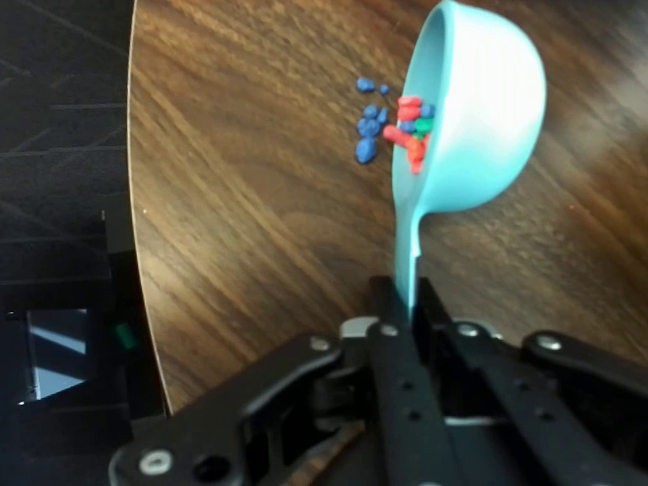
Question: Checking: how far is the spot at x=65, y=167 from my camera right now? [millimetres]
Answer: around 1142 millimeters

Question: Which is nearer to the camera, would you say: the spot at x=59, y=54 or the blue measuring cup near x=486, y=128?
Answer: the blue measuring cup near x=486, y=128

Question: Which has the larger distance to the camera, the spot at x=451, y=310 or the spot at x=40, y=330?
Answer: the spot at x=40, y=330

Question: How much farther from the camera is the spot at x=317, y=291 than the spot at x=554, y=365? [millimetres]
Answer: around 62 millimeters

